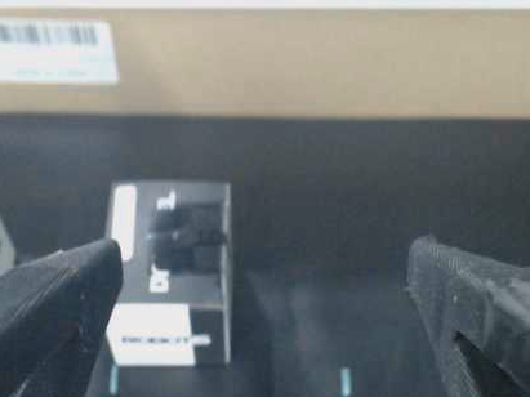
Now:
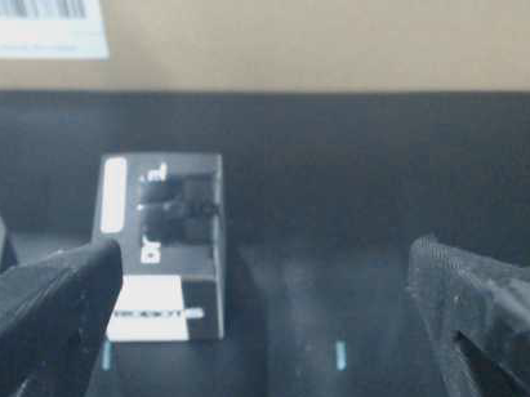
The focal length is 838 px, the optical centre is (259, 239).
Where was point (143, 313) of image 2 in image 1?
[151, 340]
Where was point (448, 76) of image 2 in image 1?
[454, 104]
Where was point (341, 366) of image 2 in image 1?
[345, 393]
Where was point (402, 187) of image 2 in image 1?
[408, 214]
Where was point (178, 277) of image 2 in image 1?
[186, 306]
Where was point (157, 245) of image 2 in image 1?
[166, 274]
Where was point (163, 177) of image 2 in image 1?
[172, 205]
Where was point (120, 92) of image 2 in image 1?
[130, 116]
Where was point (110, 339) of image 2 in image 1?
[117, 363]
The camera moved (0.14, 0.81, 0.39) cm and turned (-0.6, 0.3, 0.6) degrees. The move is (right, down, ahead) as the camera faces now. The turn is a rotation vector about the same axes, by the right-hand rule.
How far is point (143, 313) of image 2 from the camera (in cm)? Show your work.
Same point in image 1: (151, 340)
Lens distortion: small
Corrected for the turn = (151, 340) rotated by (0.6, -0.3, -0.6) degrees = (148, 332)
Parallax in y = 332 - 313 = 19 px
Pixels from centre = 332 - 239 = 93 px
Depth = (focal length * move down - pixels from centre * move ahead) / parallax = (838 * 0.81 - 93 * 0.39) / 19 = (678.78 - 36.27) / 19 = 642.51 / 19 = 33.8 cm
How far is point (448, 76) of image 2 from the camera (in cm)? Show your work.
Same point in image 1: (454, 104)
Lens distortion: small
Corrected for the turn = (454, 104) rotated by (0.6, -0.3, -0.6) degrees = (448, 93)
Parallax in y = 93 - 76 = 17 px
Pixels from centre = 93 - 239 = -146 px
Depth = (focal length * move down - pixels from centre * move ahead) / parallax = (838 * 0.81 - (-146) * 0.39) / 17 = (678.78 - (-56.94)) / 17 = 735.72 / 17 = 43.3 cm
